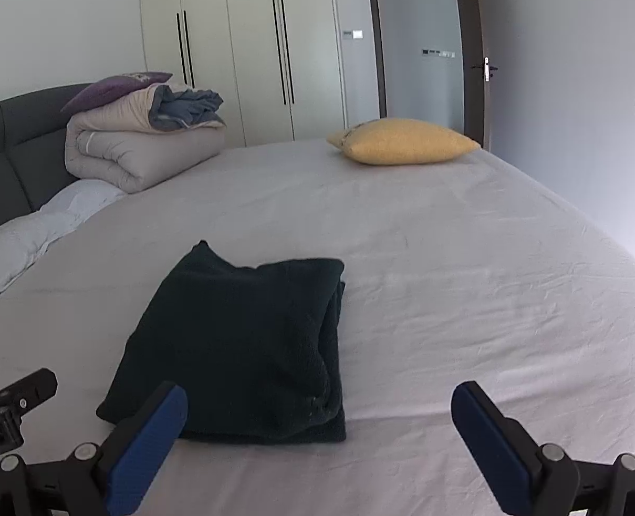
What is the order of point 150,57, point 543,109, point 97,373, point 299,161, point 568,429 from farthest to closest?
point 150,57 → point 543,109 → point 299,161 → point 97,373 → point 568,429

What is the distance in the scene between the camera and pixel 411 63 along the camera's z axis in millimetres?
2940

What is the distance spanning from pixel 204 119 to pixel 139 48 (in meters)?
1.47

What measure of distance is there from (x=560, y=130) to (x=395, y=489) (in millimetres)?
2230

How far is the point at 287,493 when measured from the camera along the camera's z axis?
16.3 cm

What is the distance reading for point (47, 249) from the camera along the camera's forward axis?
2.417 feet

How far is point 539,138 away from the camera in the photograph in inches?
67.62

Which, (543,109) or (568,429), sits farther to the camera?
(543,109)

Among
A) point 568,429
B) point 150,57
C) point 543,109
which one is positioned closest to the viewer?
point 568,429

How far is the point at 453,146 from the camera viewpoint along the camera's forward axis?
2.910 feet

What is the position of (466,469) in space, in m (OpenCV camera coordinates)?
(0.098, 0.134, 0.159)

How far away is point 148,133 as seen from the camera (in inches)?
43.21

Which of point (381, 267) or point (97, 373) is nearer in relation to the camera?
point (97, 373)

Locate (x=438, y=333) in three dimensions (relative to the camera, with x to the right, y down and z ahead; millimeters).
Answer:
(115, 70, 286)

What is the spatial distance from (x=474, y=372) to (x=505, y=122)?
8.313 feet

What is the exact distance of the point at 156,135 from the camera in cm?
112.5

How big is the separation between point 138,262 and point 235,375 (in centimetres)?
40.9

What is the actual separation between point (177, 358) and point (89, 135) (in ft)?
4.58

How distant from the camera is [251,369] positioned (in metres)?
0.23

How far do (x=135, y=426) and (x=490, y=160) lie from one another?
111.6cm

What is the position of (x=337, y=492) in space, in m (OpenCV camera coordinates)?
(0.013, 0.144, 0.161)

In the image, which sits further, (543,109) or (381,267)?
(543,109)

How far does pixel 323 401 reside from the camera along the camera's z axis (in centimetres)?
19.7
